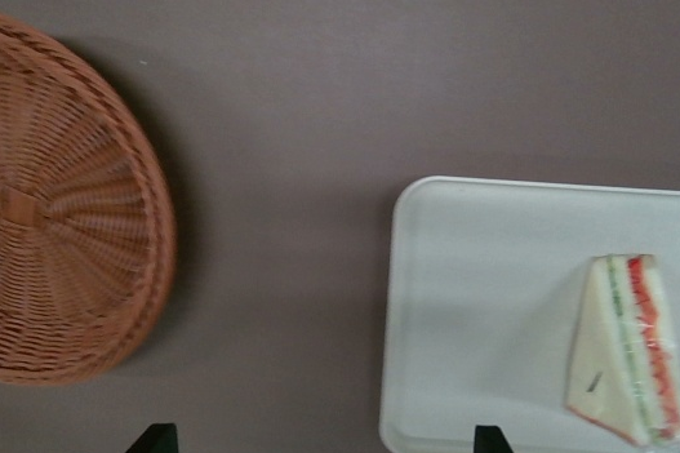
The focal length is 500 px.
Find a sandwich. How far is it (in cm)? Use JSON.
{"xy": [630, 352], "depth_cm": 35.2}
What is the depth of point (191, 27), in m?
0.38
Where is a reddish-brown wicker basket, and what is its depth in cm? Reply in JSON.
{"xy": [41, 199], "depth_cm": 41.6}
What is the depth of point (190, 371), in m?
0.47
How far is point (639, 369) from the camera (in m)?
0.34
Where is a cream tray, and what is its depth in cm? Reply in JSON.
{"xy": [493, 315], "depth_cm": 43.2}
